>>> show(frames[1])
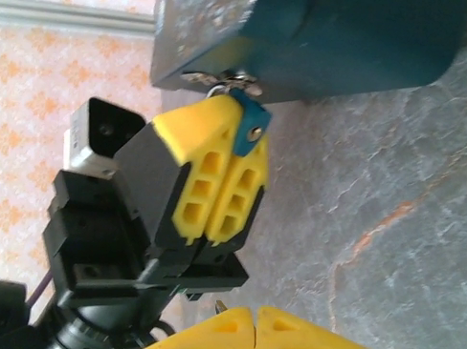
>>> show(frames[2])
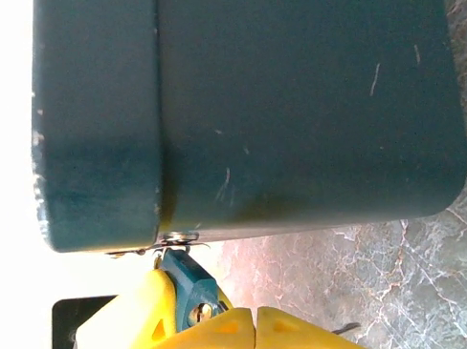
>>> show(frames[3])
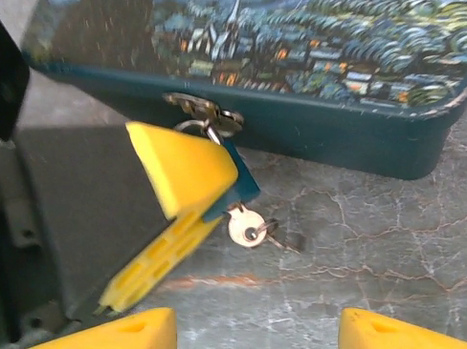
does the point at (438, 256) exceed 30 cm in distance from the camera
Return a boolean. False
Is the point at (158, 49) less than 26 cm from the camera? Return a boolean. True
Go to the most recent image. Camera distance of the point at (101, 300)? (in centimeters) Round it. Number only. 11
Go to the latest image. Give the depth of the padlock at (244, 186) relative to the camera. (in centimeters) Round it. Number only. 14
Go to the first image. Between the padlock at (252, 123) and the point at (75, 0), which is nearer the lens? padlock at (252, 123)
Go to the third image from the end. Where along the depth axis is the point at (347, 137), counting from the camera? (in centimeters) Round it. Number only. 20
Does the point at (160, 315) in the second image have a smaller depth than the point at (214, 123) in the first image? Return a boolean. True
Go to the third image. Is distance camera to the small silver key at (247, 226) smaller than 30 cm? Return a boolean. True
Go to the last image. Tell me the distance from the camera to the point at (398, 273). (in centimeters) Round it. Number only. 15
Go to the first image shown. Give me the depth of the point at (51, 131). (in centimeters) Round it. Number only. 74
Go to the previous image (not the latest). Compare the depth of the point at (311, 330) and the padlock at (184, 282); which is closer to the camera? point at (311, 330)
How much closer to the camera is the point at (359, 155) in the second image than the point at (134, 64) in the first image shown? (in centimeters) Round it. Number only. 76
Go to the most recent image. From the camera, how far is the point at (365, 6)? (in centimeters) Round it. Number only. 11
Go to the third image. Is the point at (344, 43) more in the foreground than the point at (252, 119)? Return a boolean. True
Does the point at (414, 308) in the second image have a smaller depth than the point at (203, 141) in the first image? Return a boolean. True
